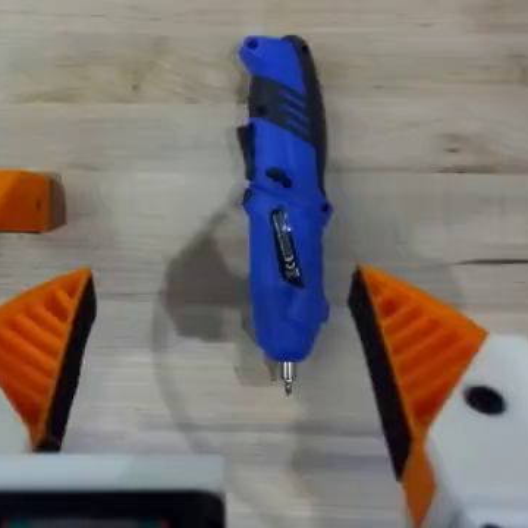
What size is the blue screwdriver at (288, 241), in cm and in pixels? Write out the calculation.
Physical span ≈ 20.1 cm
Edge pixels: (275, 37), (297, 363)
Span in the image = √((297 − 275)² + (363 − 37)²) = 327 px
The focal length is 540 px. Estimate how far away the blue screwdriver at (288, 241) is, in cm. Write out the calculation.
Depth = focal length × physical span / span in the image = 540 × 20.1 / 327 = 33.2 cm
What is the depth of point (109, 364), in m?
0.378
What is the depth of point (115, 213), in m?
0.373
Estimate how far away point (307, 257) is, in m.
0.324
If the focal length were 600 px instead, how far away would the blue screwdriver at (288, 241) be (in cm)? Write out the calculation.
Depth = focal length × physical span / span in the image = 600 × 20.1 / 327 = 36.9 cm
